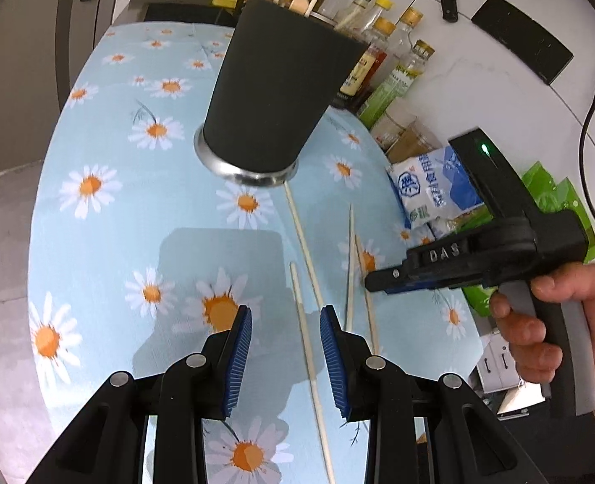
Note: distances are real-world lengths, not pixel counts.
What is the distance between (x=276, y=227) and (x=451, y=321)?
0.250m

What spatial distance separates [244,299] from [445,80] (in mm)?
462

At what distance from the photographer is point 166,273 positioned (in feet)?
0.555

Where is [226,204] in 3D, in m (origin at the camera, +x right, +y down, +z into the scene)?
(-0.062, -0.033, 0.223)

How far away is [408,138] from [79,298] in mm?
446

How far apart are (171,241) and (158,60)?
0.350 metres

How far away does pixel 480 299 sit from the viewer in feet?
1.008

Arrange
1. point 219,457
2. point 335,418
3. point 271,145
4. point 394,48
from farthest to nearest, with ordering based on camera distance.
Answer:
point 394,48
point 271,145
point 335,418
point 219,457

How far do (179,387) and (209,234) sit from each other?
5.98 inches

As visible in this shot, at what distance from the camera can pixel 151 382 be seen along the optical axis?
0.068 meters

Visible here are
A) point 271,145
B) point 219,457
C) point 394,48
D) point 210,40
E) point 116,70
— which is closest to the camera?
point 219,457

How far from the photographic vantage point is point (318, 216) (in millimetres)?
263

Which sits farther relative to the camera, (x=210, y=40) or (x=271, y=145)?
(x=210, y=40)

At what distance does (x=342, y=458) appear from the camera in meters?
0.148

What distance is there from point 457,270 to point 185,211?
0.686 ft

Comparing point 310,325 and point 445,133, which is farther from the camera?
point 445,133

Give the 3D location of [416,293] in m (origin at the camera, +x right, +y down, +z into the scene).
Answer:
(0.138, 0.058, 0.274)

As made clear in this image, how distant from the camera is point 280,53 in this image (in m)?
0.144

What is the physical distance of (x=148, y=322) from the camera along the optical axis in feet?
0.479

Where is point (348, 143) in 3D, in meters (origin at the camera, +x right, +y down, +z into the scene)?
(0.079, -0.150, 0.373)

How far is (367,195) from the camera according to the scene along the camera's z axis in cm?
32.2

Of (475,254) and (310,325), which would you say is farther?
(310,325)

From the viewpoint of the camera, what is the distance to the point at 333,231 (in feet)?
0.859
